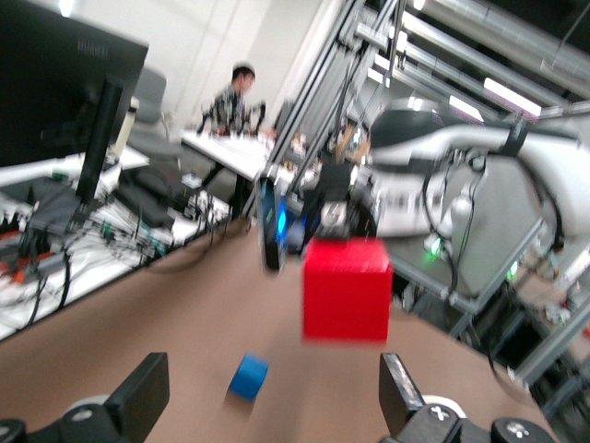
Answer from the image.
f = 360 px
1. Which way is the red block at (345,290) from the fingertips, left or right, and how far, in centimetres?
right: 4.8 centimetres
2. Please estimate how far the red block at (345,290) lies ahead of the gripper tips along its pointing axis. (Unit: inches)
~4.9 inches
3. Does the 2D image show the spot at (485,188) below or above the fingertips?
above
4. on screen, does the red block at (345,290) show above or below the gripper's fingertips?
above
